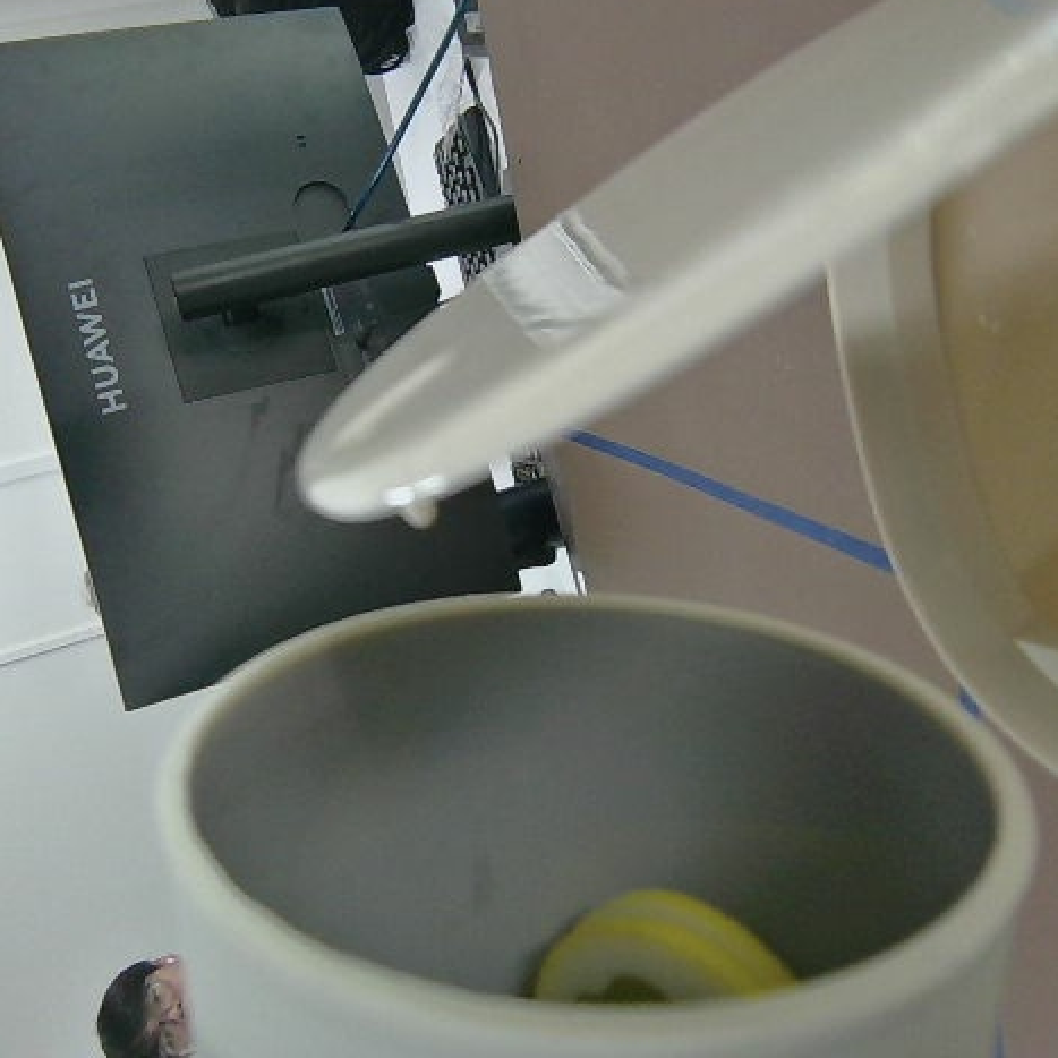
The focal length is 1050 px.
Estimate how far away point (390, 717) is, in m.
0.144
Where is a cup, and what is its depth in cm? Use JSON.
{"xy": [415, 787], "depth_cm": 14.6}
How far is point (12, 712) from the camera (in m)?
2.550
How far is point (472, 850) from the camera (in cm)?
14.7
